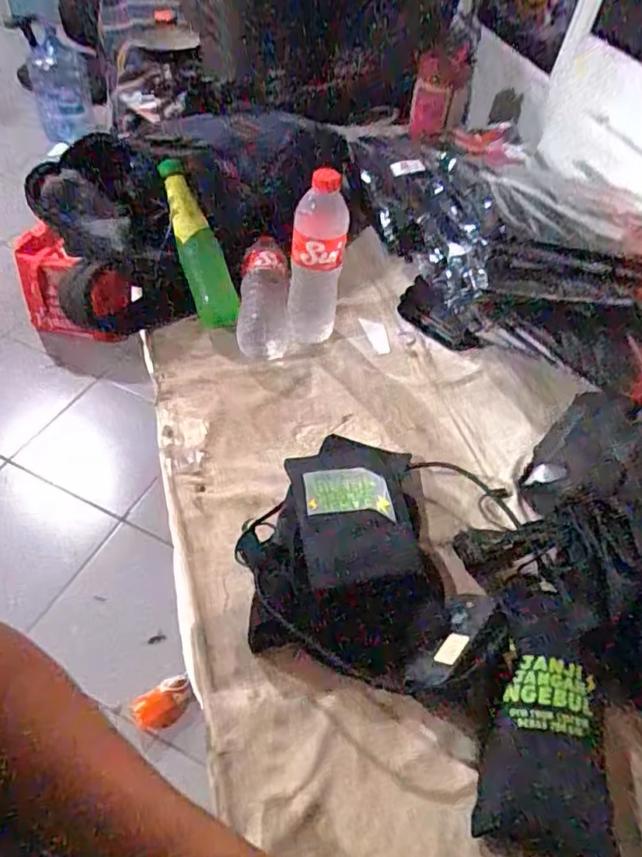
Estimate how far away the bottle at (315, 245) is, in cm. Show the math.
Edges: (327, 167), (309, 344)
Real size ~ 22.3 cm
Size in the image = sqrt((327 - 309)**2 + (344 - 167)**2) = 178 px
Focal length ~ 580 px
Distance from the camera = focal length * real size / size in the image = 580 * 22.3 / 178 = 72.7 cm
